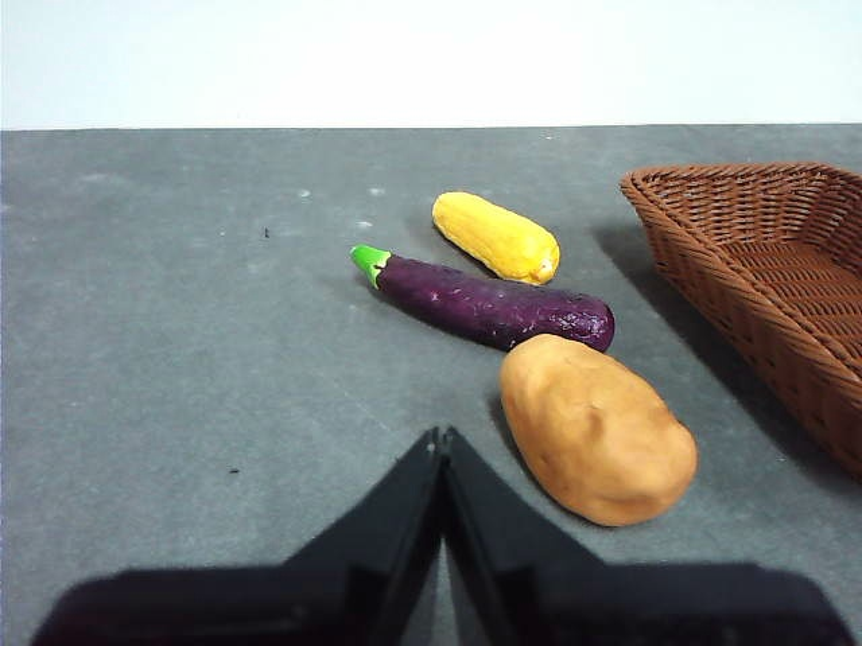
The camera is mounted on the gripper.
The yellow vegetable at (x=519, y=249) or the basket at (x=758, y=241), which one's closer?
Pretty sure it's the yellow vegetable.

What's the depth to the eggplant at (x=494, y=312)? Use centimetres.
The depth is 34.8 cm.

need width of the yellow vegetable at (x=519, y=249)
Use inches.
About 1.7 in across.

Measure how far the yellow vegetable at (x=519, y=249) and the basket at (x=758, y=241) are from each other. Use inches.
About 8.4 in, straight-line.

